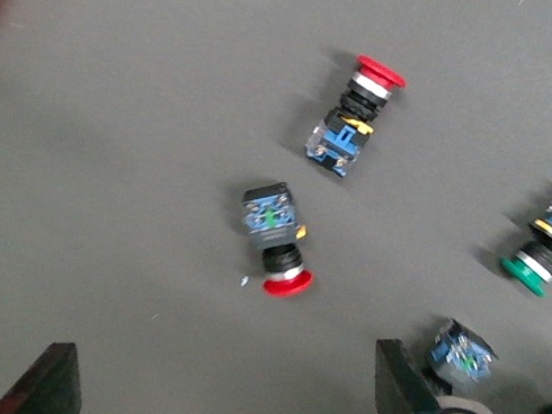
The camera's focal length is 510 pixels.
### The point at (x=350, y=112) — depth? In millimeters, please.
339 mm

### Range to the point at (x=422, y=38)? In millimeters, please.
350 mm

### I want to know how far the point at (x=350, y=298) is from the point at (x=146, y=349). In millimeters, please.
176 mm

